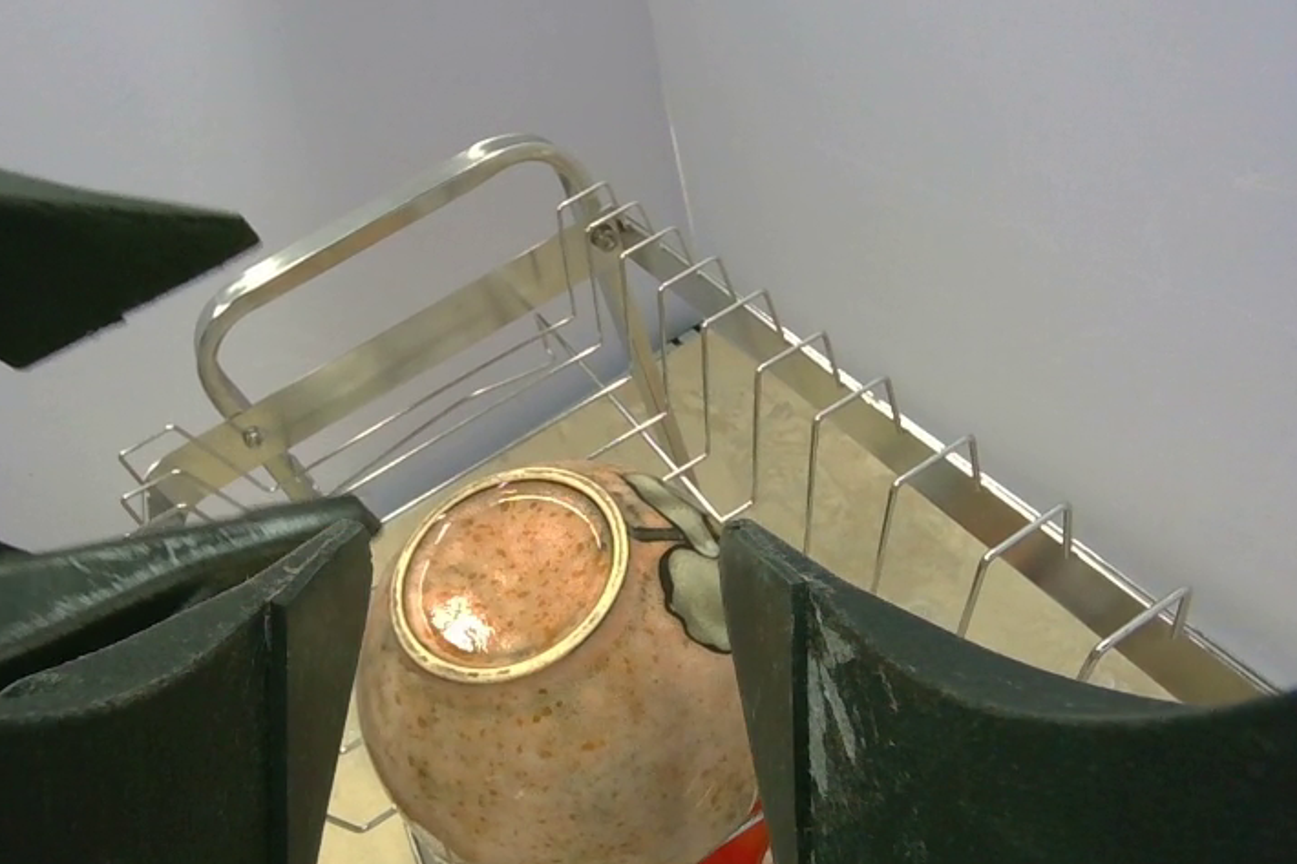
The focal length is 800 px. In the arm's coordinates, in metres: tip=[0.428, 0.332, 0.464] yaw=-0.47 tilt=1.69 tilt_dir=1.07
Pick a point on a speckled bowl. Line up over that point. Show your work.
Speckled bowl: at (547, 689)
Where the gripper would land: (611, 664)
Gap right in the image ≈ -0.016 m
Gap up in the image ≈ -0.005 m
Image right, in the arm's axes = (cos(yaw), sin(yaw)) = (cos(-0.47), sin(-0.47)) = (0.892, -0.453)
Image up, in the arm's axes = (-sin(yaw), cos(yaw)) = (0.453, 0.892)
Move = gap right × image right + gap up × image up = -0.016 × (0.892, -0.453) + (-0.005) × (0.453, 0.892) = (-0.017, 0.003) m
Goal = tip + move = (0.428, 0.332) + (-0.017, 0.003) = (0.411, 0.335) m
Distance to move = √((-0.017)² + 0.003²) = 0.017 m
Already lined up (within 0.02 m)? 0.017 < 0.02, so yes
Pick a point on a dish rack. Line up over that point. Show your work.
Dish rack: at (229, 466)
Where the gripper would land: (611, 664)
Gap right in the image ≈ -0.185 m
Gap up in the image ≈ 0.159 m
Image right, in the arm's axes = (cos(yaw), sin(yaw)) = (cos(-0.47), sin(-0.47)) = (0.892, -0.453)
Image up, in the arm's axes = (-sin(yaw), cos(yaw)) = (0.453, 0.892)
Move = gap right × image right + gap up × image up = -0.185 × (0.892, -0.453) + 0.159 × (0.453, 0.892) = (-0.093, 0.226) m
Goal = tip + move = (0.428, 0.332) + (-0.093, 0.226) = (0.335, 0.558) m
Distance to move = √((-0.093)² + 0.226²) = 0.244 m
Already lined up (within 0.02 m)? 0.244 ≥ 0.02, so no
